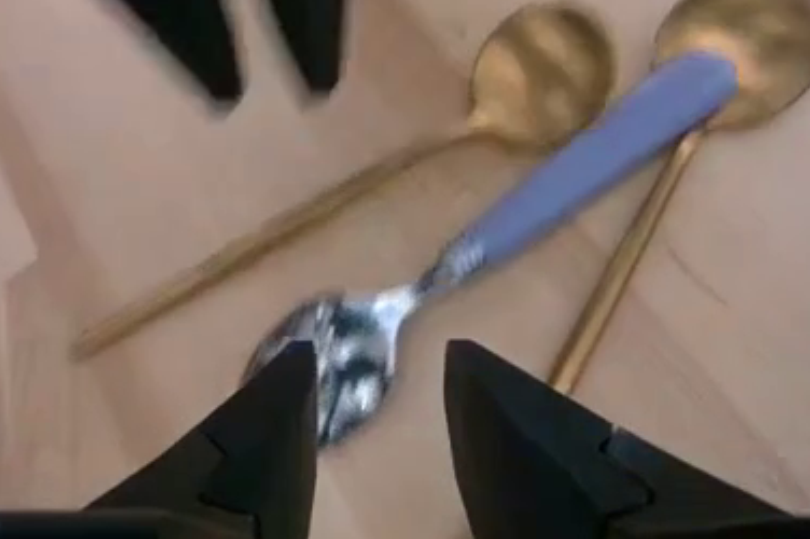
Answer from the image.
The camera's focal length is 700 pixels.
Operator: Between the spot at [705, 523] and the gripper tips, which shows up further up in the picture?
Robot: In the picture, the gripper tips appear further up.
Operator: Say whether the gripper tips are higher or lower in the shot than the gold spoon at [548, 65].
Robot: In the shot, the gripper tips appear lower than the gold spoon at [548, 65].
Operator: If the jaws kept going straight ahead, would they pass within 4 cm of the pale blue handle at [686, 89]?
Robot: Nope.
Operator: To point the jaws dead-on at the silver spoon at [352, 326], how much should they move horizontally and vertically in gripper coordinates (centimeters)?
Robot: To line the gripper up with the silver spoon at [352, 326] in its own frame, it should move 0.3 cm to the left and 3.3 cm down.
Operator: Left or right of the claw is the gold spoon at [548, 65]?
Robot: The lateral correction needed for the gold spoon at [548, 65] is to the right.
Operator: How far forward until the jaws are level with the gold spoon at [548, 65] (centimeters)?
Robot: Along the tool axis, the gold spoon at [548, 65] sits beyond the tool tip by 11.0 cm.
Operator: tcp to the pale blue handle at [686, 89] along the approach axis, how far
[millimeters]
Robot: Projected onto the approach axis, the distance from the fingertips to the pale blue handle at [686, 89] comes to 97 mm.
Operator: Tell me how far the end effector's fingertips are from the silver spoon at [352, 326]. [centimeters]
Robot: From the fingertips, the distance to the silver spoon at [352, 326] comes to 8.4 cm.
